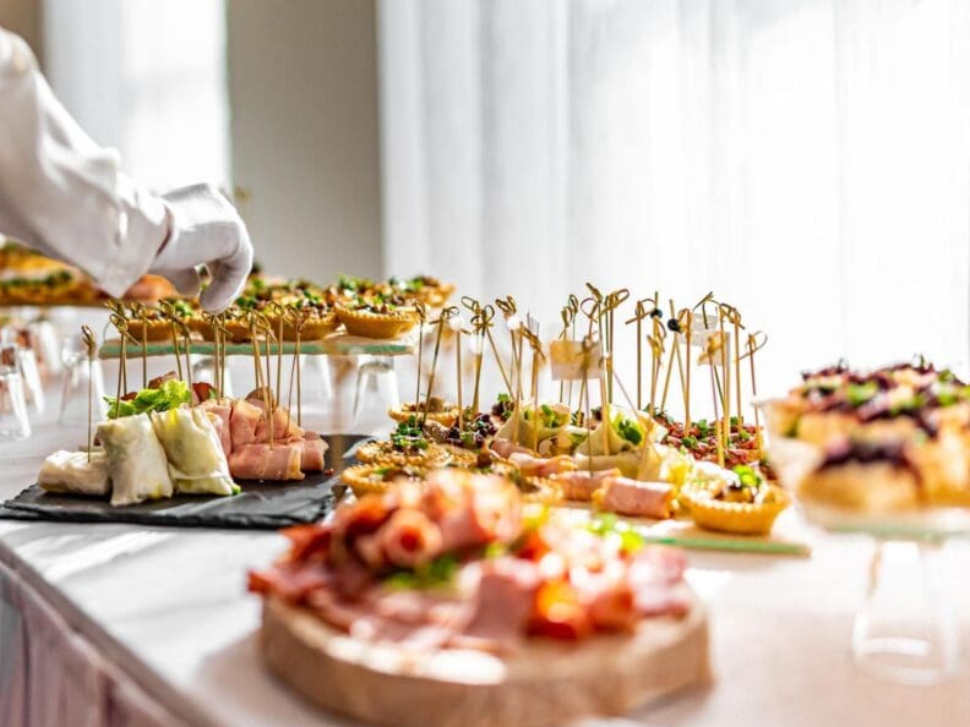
longest side of the clear drinking glass at (905, 617):
0.09 m
object width the clear drinking glass at (905, 617):
0.06 m
the white glove at (203, 246) span across:
0.09 m
